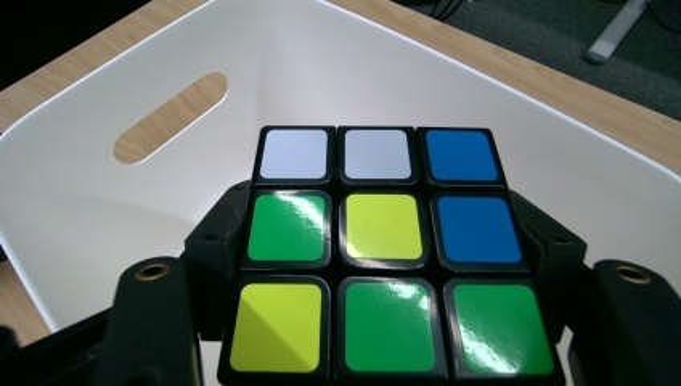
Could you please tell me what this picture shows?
A black gripper is holding a colorful puzzle cube over a white bin that rests on a wooden surface.
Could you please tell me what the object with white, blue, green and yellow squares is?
A Rubik's cube
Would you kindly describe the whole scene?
A scrambled puzzle cube with white, blue, green and yellow stickers on its visible face sits between the black fingers of a gripper. Behind and beneath it is a white plastic bin with an oval handle hole, standing on a light wooden surface. Dark gray flooring and part of a pale leg or pole can be seen in the upper right.
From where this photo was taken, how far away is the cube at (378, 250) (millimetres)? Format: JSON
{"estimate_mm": 70}
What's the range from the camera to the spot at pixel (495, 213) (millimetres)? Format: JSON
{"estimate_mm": 75}
